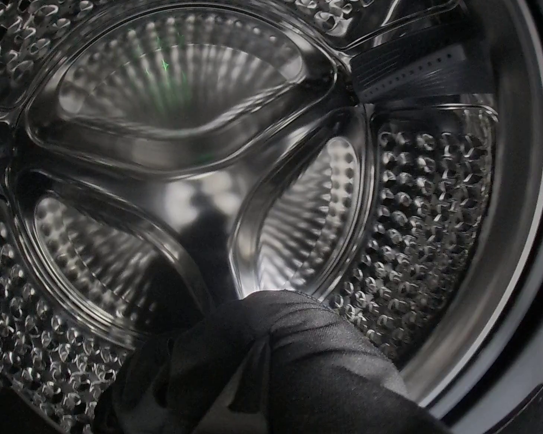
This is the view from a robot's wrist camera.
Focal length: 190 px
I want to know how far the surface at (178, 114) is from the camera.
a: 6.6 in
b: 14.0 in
a
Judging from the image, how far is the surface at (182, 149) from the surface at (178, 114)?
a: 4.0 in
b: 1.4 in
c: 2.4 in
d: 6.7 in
b
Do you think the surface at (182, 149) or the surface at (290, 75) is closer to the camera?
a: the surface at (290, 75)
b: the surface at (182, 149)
b
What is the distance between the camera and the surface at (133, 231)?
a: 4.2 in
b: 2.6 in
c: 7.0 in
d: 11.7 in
c
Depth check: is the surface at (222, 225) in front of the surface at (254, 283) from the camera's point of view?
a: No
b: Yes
b
